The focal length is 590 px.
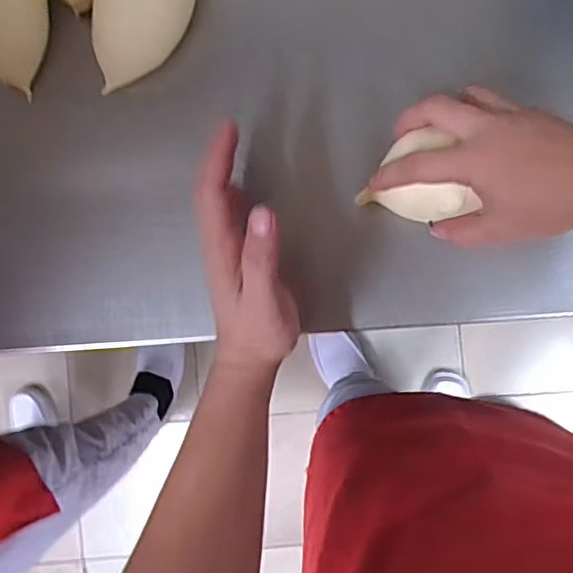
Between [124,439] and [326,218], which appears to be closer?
[326,218]

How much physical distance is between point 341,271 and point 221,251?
132 millimetres

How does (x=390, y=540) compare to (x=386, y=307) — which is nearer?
(x=390, y=540)

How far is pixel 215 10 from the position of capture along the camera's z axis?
1.662 ft

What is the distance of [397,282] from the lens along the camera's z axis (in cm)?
49.7

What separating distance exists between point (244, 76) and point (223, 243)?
0.592ft

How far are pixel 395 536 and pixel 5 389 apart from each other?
4.077 ft

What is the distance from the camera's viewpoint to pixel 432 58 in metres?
0.493

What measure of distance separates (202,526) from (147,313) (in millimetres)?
200

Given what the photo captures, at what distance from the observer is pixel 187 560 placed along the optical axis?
35.9 centimetres

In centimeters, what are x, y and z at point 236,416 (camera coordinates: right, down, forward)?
(-3.3, 8.8, 39.9)

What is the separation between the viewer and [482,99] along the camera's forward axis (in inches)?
16.31

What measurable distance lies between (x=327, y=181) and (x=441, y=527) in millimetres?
284

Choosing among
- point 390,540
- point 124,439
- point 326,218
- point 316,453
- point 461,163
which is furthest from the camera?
point 124,439

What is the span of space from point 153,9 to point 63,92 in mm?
122

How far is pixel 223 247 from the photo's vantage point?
1.315ft

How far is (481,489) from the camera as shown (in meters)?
0.445

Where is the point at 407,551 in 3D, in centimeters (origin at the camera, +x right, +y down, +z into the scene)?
(8.8, 19.1, 42.2)

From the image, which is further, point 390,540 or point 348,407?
point 348,407

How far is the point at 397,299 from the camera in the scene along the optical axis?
49.6 centimetres

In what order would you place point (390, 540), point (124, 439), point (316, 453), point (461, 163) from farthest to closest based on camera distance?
point (124, 439), point (316, 453), point (390, 540), point (461, 163)

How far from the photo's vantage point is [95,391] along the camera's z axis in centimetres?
130.6

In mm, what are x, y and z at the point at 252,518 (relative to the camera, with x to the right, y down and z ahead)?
(-22, 156, 399)
